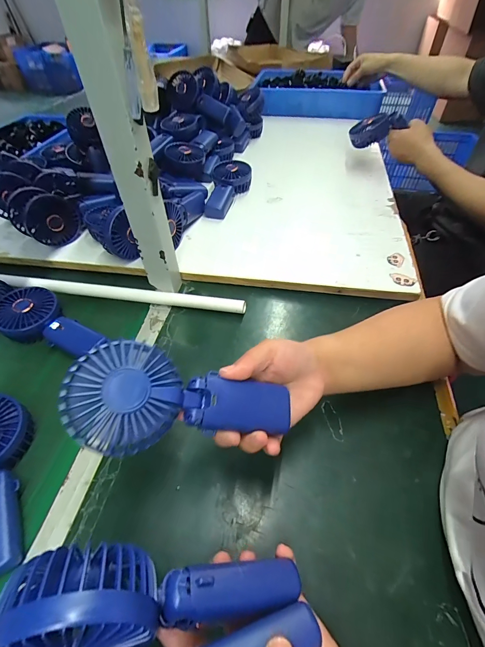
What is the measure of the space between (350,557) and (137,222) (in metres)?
0.441

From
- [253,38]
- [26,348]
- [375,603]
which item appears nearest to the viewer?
[375,603]

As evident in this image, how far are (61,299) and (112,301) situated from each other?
3.31 inches

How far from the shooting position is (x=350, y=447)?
360 millimetres

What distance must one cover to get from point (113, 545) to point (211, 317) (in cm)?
32.8

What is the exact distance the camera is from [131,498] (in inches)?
12.65

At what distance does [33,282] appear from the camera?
51.0 centimetres

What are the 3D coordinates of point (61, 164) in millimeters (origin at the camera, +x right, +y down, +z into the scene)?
(-406, -357, 693)

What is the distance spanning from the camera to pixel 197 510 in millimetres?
319

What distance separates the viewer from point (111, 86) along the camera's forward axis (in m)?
0.289

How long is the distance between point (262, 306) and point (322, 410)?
18.9 centimetres

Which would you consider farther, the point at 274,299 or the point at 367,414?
the point at 274,299

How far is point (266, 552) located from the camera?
0.293 metres

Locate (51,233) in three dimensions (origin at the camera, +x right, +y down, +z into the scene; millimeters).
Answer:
(-344, -163, 556)

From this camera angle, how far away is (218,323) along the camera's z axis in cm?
47.3

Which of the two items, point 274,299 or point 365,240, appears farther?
point 365,240

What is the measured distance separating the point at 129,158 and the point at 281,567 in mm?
405

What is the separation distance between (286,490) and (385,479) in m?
0.111

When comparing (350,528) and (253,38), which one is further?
(253,38)

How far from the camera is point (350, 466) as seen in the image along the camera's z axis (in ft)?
1.136

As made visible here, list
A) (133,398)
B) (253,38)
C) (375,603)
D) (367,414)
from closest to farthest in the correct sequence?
(133,398)
(375,603)
(367,414)
(253,38)

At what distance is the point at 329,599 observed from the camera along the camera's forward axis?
10.83 inches

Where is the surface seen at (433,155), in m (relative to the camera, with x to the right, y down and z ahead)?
(0.407, -0.359, 0.658)
